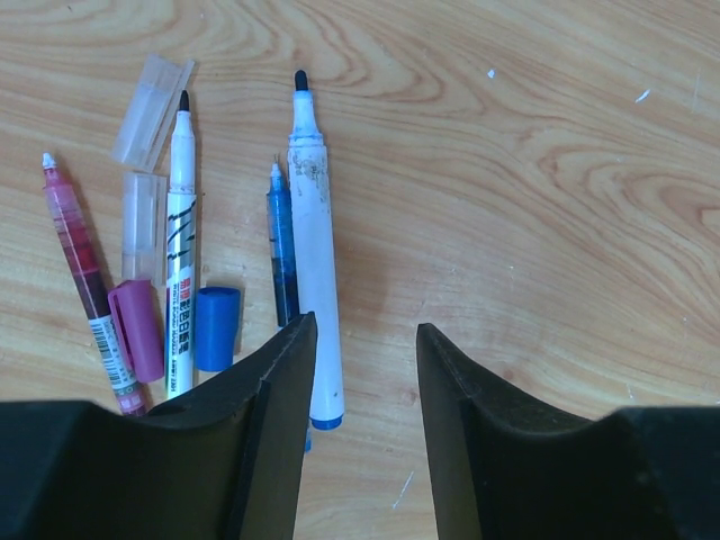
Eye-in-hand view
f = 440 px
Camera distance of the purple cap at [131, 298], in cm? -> 16.6 centimeters
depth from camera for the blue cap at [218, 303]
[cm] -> 16.6 centimeters
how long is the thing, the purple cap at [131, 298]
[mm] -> 41 millimeters
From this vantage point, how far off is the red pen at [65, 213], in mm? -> 160 millimeters
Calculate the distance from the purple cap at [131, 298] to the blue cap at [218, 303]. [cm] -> 3.4 centimeters
